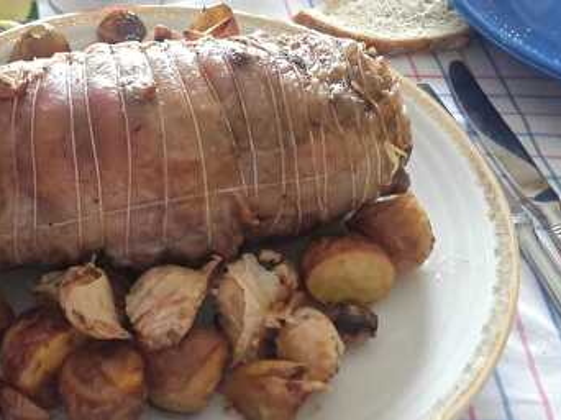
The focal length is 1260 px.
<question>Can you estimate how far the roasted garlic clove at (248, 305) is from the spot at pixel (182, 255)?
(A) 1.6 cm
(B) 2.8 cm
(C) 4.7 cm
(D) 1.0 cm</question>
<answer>C</answer>
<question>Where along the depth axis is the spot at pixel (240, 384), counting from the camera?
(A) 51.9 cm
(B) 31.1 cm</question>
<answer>A</answer>
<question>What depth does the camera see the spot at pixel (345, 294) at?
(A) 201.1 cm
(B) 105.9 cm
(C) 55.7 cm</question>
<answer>C</answer>
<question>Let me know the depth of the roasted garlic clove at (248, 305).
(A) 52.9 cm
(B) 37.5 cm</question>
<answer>A</answer>
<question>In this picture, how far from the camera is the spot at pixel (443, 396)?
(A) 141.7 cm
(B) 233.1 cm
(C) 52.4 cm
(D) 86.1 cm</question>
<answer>C</answer>
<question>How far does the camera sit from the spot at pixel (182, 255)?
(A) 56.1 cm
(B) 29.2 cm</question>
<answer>A</answer>
